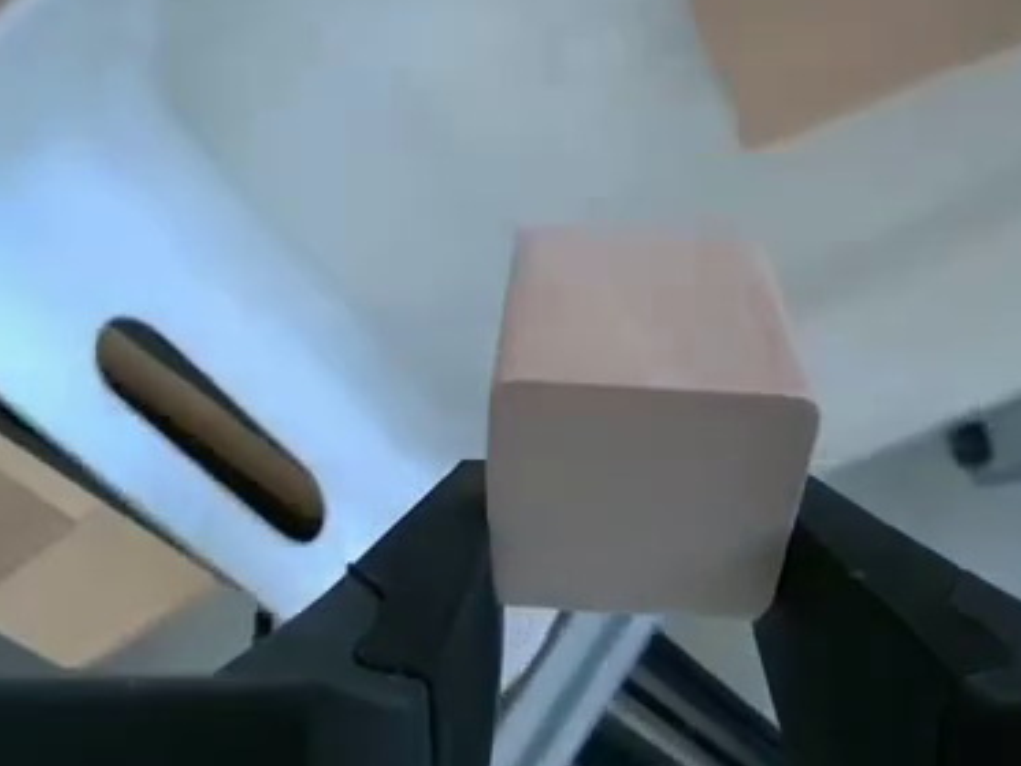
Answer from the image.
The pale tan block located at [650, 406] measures 29 mm across.
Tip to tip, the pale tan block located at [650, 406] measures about 42 mm.
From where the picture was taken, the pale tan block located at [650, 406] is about 78 mm away.
